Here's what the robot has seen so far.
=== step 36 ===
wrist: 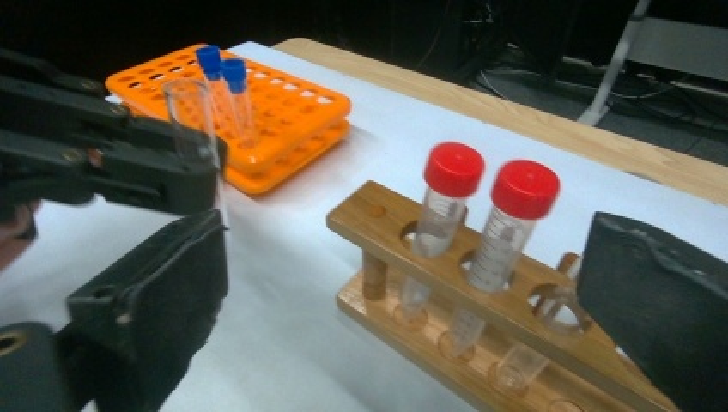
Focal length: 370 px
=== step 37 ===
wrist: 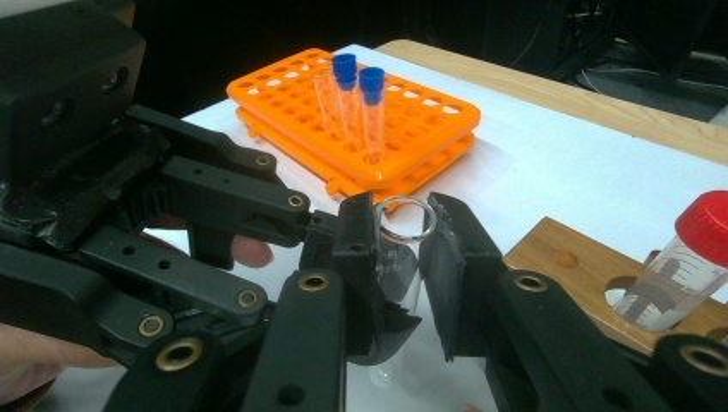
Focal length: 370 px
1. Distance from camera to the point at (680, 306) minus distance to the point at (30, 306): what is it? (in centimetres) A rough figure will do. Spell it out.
Three centimetres
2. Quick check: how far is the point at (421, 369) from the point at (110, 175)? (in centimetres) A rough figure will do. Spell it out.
Eighteen centimetres
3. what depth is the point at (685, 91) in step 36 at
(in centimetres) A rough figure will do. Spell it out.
One hundred sixty-four centimetres
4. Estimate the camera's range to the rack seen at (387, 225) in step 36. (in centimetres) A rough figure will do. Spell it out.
Seventeen centimetres
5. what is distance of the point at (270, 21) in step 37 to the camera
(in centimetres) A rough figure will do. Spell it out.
One hundred eighteen centimetres
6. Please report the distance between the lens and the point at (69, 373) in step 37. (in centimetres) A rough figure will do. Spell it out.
Twenty-two centimetres
